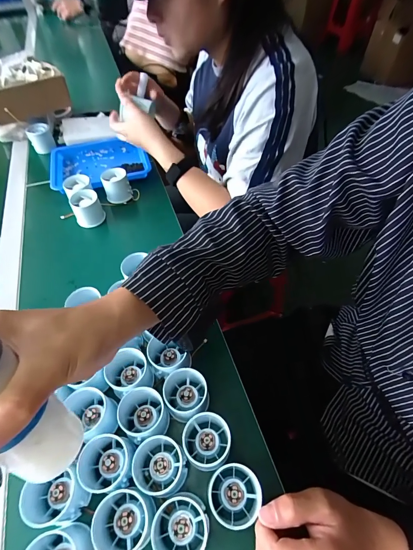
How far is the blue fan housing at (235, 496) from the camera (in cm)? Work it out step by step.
Edge pixels: (235, 462), (235, 530)
True size ~ 7.1 cm
Apparent size = 530 - 462 = 68 px
Focal length ~ 290 px
Depth = focal length * true size / apparent size = 290 * 7.1 / 68 = 30.3 cm
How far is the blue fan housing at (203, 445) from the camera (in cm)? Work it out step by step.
Edge pixels: (206, 411), (206, 472)
True size ~ 6.9 cm
Apparent size = 472 - 411 = 61 px
Depth = focal length * true size / apparent size = 290 * 6.9 / 61 = 32.8 cm
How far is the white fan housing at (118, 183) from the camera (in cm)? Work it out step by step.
Edge pixels: (110, 168), (122, 203)
True size ~ 7.8 cm
Apparent size = sqrt((122 - 110)**2 + (203 - 168)**2) = 37 px
Depth = focal length * true size / apparent size = 290 * 7.8 / 37 = 61.1 cm
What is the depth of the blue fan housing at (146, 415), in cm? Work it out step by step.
Edge pixels: (132, 389), (151, 436)
True size ~ 6.1 cm
Apparent size = sqrt((151 - 132)**2 + (436 - 389)**2) = 51 px
Depth = focal length * true size / apparent size = 290 * 6.1 / 51 = 34.7 cm
